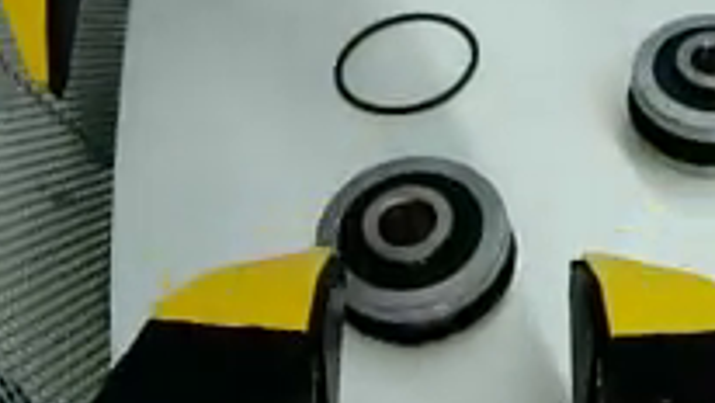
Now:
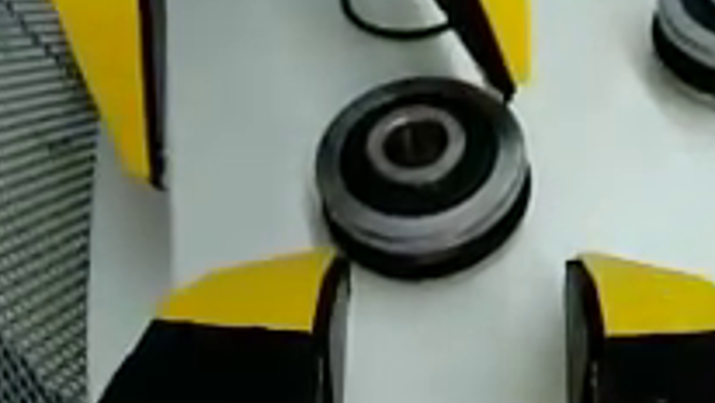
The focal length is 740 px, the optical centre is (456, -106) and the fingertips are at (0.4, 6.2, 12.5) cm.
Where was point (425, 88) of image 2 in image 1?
[413, 168]
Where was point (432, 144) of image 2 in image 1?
[421, 223]
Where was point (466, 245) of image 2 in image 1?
[457, 313]
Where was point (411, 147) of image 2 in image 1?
[402, 227]
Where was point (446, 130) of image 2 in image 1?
[434, 209]
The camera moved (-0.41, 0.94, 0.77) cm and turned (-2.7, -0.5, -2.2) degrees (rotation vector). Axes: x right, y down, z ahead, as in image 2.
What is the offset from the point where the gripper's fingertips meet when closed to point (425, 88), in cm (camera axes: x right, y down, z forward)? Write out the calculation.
In image 1: (413, 168)
Lens distortion: too large to triangulate
Estimated depth ≈ 15.2 cm
Right of the camera = (x - centre x) · depth / focal length = (425 - 456) · 15.2 / 740 = -0.6 cm
Down from the camera = (y - centre y) · depth / focal length = (88 - (-106)) · 15.2 / 740 = 4.0 cm
From the fingertips = (right, down, depth) - fingertips = (-0.6, 4.0, 15.2) - (0.4, 6.2, 12.5) = (-1.0, -2.2, 2.7) cm
Is that point where the fingertips would close? no
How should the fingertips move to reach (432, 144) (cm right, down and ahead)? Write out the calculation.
In image 1: (421, 223)
Lens distortion: too large to triangulate
Estimated depth ≈ 13.9 cm
Right of the camera ≈ -0.5 cm
Down from the camera ≈ 4.9 cm
From the fingertips = (right, down, depth) - fingertips = (-0.5, 4.9, 13.9) - (0.4, 6.2, 12.5) = (-0.9, -1.3, 1.4) cm
Is that point where the fingertips would close? maybe
